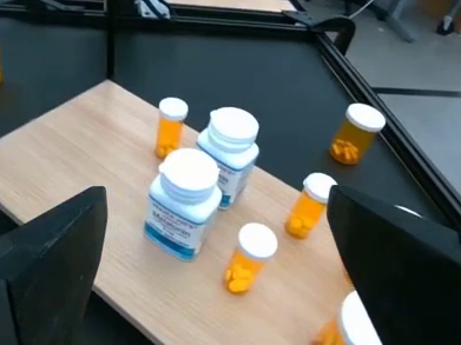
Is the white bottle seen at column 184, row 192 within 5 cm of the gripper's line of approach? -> No.
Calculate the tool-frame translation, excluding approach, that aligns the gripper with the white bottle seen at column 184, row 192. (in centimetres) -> It's 1 cm to the left and 7 cm down in the gripper's frame.
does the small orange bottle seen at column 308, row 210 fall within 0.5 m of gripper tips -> Yes.
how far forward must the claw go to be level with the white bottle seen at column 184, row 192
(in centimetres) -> Estimated 13 cm.
